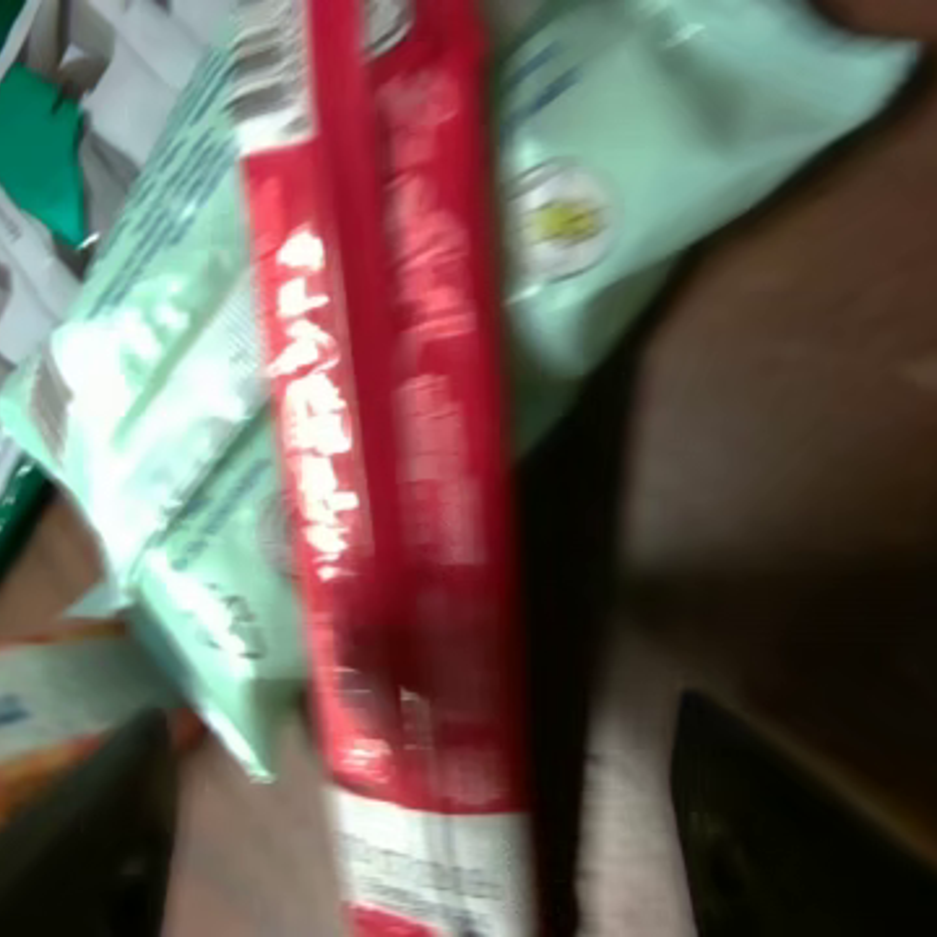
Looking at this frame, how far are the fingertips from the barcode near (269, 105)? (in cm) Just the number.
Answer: 7.8
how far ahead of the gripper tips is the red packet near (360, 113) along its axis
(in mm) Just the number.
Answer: 29
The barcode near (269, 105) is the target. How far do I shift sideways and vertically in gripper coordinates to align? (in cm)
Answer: left by 1.6, up by 6.9
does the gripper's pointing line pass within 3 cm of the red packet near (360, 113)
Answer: No.
